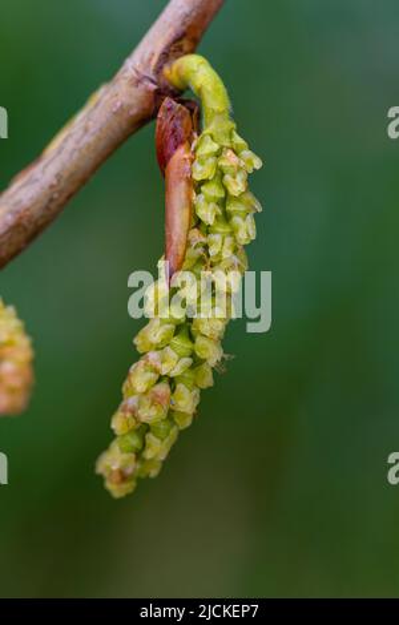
Q1. How much distance separates the camera from the reddish bud scale? A rough figure will do.
A1. roughly 6 inches

Q2. Depth reading at the flower cluster at (185, 331)? A rough figure will do.
A2. roughly 6 inches

Q3. Is the point at (178, 148) nearer than 5 inches to the camera or not?
A3. nope

Q4. Which is further off, the point at (16, 196) or the point at (237, 164)?
A4. the point at (16, 196)

Q5. Estimate the distance from the camera to the point at (141, 459). A rough figure will do.
A5. roughly 7 inches

